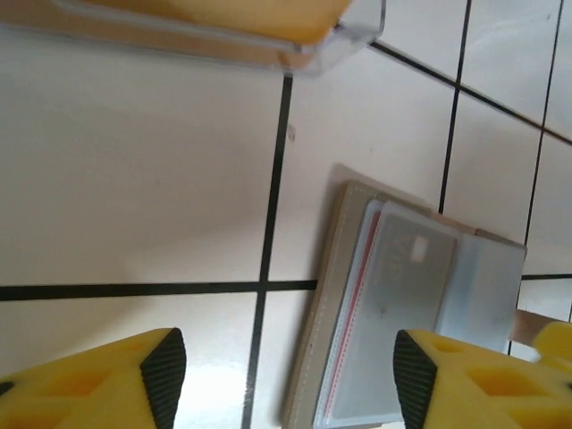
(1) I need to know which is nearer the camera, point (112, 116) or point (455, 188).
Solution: Point (112, 116).
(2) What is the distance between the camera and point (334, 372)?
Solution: 5.9 in.
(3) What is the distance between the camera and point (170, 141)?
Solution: 4.1 in.
